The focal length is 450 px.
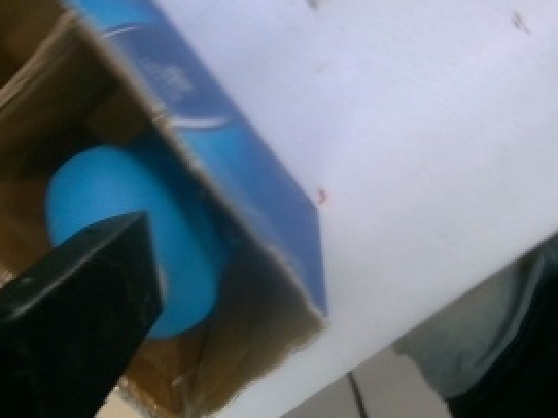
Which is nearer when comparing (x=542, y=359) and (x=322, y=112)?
(x=322, y=112)

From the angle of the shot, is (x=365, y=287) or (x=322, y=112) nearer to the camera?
(x=322, y=112)

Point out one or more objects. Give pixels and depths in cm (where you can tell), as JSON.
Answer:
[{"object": "bottle", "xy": [182, 264], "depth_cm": 18.1}, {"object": "cardboard wall", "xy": [229, 173]}]

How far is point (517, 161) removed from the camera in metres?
0.331

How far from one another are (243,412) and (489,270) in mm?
253

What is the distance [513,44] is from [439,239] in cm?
15.6

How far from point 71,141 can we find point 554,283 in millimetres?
479

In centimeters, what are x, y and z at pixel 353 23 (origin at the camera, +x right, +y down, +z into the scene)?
(5.2, -12.8, 30.5)

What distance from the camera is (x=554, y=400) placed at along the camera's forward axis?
1.356ft

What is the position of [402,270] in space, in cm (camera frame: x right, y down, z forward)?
(10.3, 5.1, 36.2)

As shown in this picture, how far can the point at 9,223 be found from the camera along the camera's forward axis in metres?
0.211

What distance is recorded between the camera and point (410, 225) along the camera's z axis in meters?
0.349

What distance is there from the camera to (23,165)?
0.245 metres

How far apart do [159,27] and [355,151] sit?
6.10 inches

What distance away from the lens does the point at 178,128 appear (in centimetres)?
17.0

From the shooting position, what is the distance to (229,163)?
8.07 inches

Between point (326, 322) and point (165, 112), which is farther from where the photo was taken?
point (326, 322)

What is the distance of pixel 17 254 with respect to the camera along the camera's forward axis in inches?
7.98
